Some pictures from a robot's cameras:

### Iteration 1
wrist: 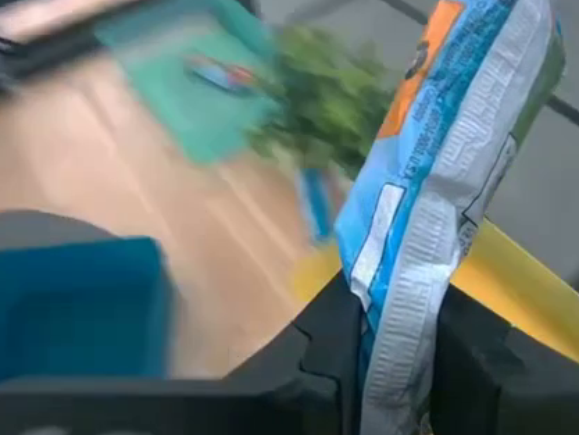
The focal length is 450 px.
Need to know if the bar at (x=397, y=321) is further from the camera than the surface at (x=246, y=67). no
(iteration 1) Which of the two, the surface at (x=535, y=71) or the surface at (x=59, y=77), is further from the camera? the surface at (x=59, y=77)
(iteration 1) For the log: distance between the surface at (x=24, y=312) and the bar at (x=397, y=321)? 49.9 centimetres

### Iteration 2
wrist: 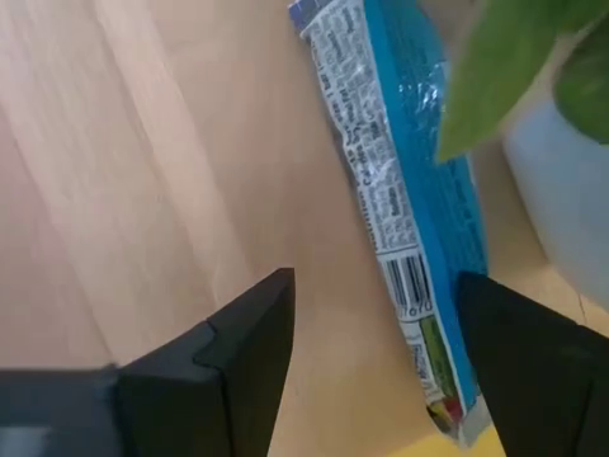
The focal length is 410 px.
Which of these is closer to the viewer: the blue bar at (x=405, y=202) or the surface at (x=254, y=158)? the blue bar at (x=405, y=202)
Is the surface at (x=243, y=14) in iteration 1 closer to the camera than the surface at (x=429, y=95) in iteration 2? no
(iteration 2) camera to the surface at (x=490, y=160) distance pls 12.3 centimetres

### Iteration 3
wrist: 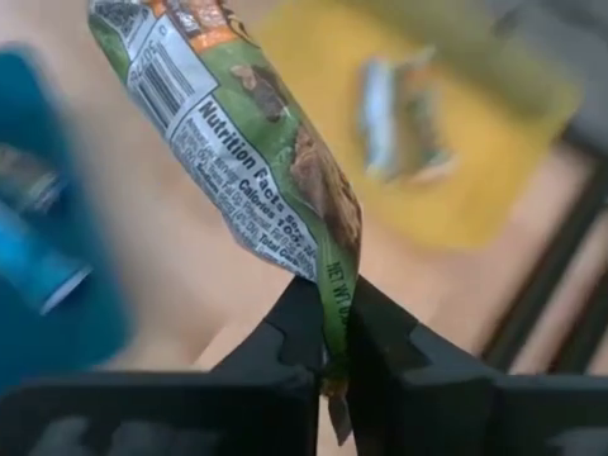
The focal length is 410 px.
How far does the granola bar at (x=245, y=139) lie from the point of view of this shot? 8.8 centimetres
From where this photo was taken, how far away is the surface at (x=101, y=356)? 32.3 centimetres
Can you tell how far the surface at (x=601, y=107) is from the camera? 42.7 centimetres
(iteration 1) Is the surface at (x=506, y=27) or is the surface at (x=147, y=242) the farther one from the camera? the surface at (x=147, y=242)
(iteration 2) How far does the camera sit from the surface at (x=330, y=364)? 12.4 centimetres
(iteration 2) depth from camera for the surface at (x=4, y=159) 11.3 centimetres
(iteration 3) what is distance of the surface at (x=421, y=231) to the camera 38.2 centimetres
